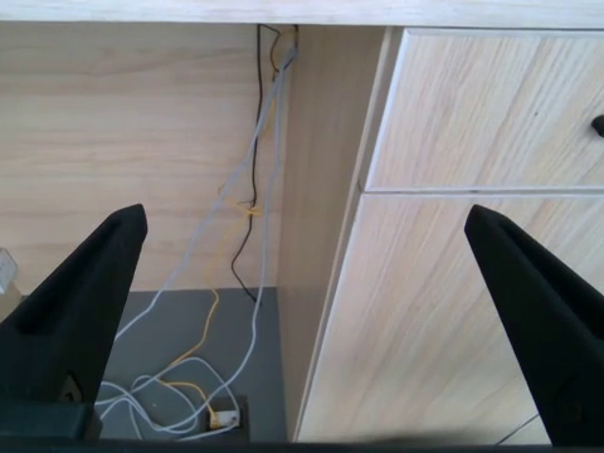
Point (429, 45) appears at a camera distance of 11 inches.
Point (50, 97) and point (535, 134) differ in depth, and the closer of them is point (535, 134).
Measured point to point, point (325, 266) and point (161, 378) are 28 inches apart.
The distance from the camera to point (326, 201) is 18 inches.
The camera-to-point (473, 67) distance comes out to 11 inches.
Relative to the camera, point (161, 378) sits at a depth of 39 inches.
